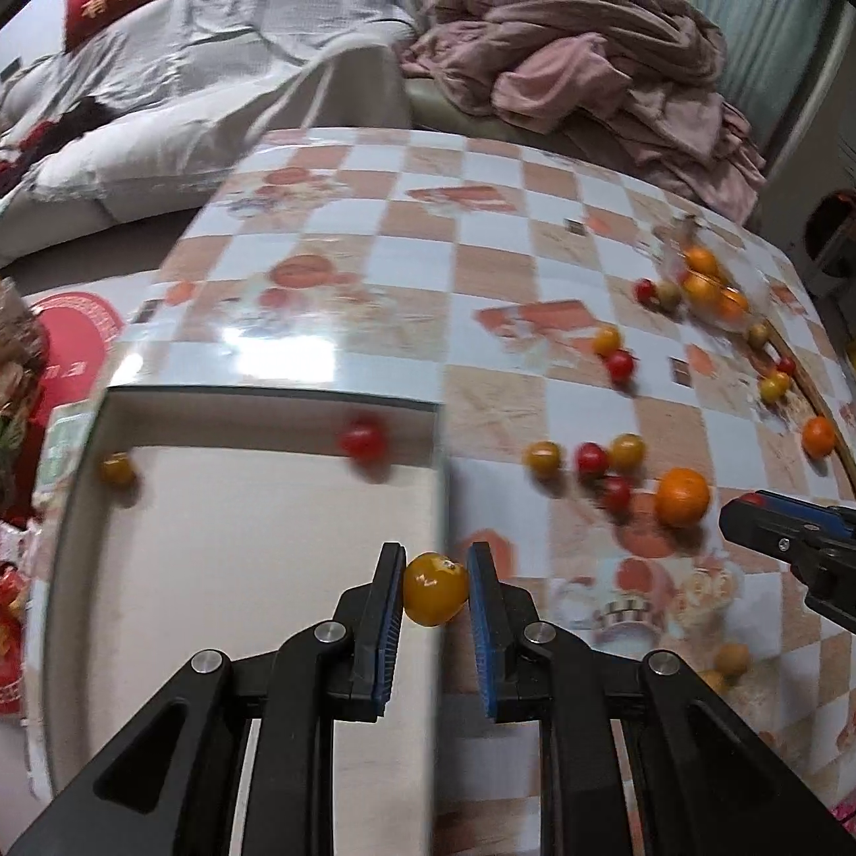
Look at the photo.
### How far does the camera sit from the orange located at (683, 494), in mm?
approximately 201 mm

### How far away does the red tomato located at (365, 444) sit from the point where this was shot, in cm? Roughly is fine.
approximately 21 cm

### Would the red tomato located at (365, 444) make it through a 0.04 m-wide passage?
yes

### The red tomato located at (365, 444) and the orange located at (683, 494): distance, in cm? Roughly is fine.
approximately 18 cm

